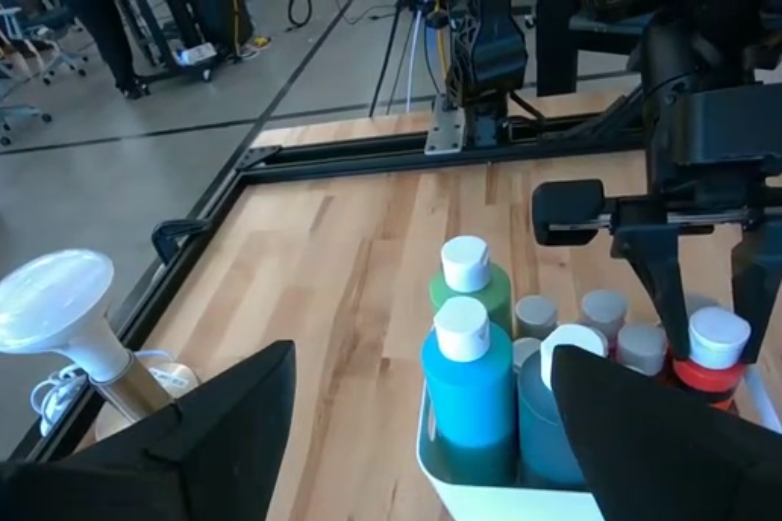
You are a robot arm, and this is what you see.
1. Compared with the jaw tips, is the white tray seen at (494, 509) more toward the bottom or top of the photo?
The white tray seen at (494, 509) is nearer the bottom of the photo than the jaw tips.
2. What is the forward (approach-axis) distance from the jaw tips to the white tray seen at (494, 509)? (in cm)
That'd be 13.1 cm.
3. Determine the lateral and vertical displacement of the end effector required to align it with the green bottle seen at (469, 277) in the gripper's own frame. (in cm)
Move the gripper 4.0 cm right and 4.1 cm down.
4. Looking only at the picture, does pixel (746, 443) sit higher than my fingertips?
No.
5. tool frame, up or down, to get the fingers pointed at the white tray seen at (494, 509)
In the gripper frame, the vertical direction toward the white tray seen at (494, 509) is down.
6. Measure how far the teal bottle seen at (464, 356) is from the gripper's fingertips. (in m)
roughly 0.145 m
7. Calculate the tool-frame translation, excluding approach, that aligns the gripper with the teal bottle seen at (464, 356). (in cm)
The sideways and vertical offset from the gripper's axis to the teal bottle seen at (464, 356) is 3.2 cm right and 6.8 cm down.
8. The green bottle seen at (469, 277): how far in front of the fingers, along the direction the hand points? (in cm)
Around 16.7 cm forward.
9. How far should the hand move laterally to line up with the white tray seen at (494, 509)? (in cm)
Approximately 5.8 cm right.
